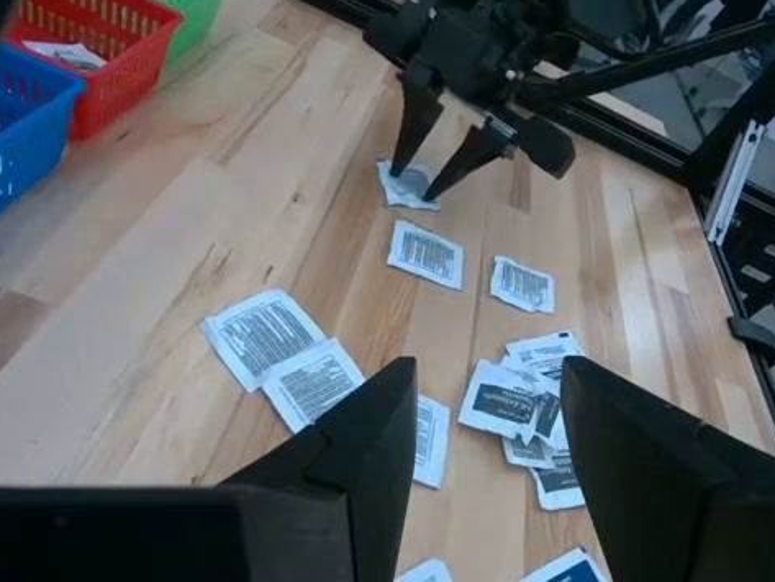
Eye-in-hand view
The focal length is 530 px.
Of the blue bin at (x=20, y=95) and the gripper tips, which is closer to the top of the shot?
the blue bin at (x=20, y=95)
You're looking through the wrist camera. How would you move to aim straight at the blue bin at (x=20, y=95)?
25 cm left, then 6 cm up
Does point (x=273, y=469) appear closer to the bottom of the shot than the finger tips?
yes
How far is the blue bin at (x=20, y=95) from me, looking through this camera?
roughly 29 cm
